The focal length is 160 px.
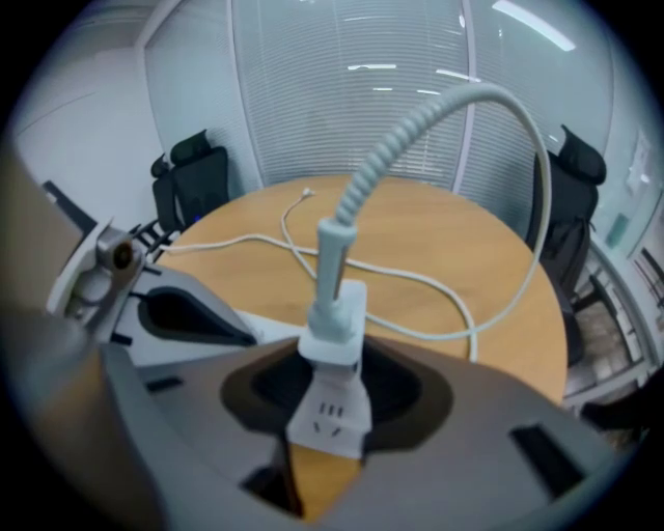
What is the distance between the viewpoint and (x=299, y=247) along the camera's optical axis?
10.64 inches

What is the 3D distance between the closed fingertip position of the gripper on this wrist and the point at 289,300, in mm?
97

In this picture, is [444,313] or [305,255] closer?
[444,313]

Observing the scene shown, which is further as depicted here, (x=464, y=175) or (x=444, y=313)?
(x=464, y=175)

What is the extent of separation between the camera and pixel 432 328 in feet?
0.489

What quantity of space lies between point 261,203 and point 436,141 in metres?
0.752

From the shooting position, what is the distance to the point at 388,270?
0.212 m

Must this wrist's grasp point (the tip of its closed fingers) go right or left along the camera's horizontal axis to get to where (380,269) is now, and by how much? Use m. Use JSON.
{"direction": "right", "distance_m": 0.069}

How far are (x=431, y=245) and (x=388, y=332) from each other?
188 mm

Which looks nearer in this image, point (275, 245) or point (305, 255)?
point (305, 255)

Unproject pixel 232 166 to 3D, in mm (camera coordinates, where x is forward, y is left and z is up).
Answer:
(817, 676, 626)

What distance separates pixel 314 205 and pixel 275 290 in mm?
287

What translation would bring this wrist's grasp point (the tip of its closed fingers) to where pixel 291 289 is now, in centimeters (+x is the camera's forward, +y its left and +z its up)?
(9.4, 5.3, 1.6)

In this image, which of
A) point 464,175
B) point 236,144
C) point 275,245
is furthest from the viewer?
point 236,144

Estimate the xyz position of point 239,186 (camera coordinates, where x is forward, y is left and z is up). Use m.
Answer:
(0.915, 0.671, 0.525)

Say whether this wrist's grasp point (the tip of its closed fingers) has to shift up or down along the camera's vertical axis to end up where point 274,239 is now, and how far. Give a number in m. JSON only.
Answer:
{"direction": "up", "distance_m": 0.099}

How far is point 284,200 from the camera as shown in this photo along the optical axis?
46.4cm

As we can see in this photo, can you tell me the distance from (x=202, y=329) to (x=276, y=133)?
91.9cm

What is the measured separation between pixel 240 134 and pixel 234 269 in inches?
36.92

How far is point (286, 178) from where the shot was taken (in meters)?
0.811

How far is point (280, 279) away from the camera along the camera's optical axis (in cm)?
21.5

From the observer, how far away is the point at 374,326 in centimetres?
15.7

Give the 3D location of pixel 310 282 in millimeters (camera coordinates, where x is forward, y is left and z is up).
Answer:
(208, 35, -28)

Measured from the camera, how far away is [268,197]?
20.29 inches

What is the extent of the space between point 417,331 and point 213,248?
0.402 metres

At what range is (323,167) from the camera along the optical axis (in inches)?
28.63

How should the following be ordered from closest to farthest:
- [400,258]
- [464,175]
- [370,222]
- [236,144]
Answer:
[400,258]
[370,222]
[464,175]
[236,144]
